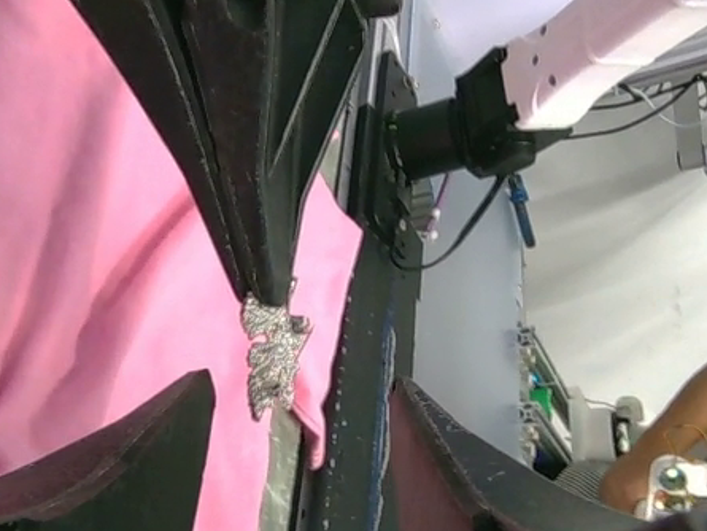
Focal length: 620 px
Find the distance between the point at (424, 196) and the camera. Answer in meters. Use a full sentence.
The point at (424, 196) sits 0.619 m from the camera.

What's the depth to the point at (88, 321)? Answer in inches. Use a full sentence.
From the lens, the point at (88, 321) is about 9.5 in away.

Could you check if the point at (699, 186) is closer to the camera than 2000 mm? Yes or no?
yes

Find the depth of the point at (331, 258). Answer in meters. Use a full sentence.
From the lens, the point at (331, 258) is about 0.434 m away.

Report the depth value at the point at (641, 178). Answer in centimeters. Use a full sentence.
The point at (641, 178) is at a depth of 117.6 cm.

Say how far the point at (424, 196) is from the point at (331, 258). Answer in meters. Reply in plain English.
Straight-line distance, the point at (424, 196) to the point at (331, 258): 0.212 m.

